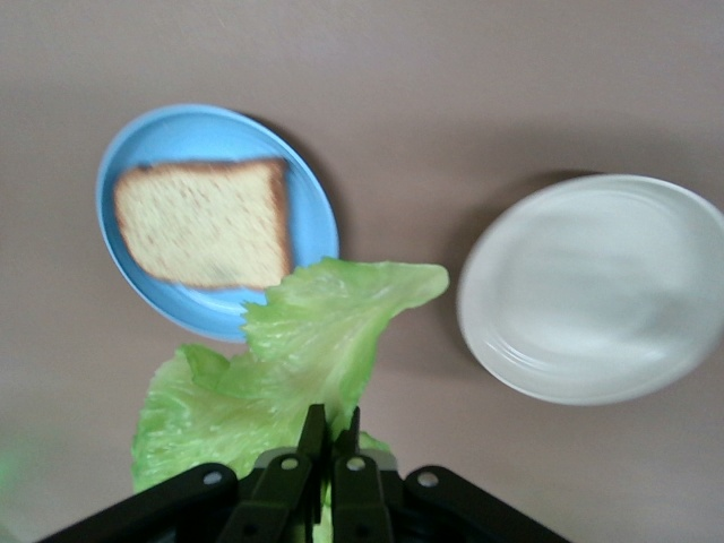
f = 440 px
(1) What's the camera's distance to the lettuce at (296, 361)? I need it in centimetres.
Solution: The depth is 16.7 cm.
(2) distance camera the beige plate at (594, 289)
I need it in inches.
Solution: Around 13.8 in.
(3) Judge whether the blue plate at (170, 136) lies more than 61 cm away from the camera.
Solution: No
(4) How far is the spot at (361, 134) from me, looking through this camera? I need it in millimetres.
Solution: 324 mm.
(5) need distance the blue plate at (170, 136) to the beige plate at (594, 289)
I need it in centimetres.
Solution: ~35.2 cm
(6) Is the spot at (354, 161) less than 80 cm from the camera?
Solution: Yes
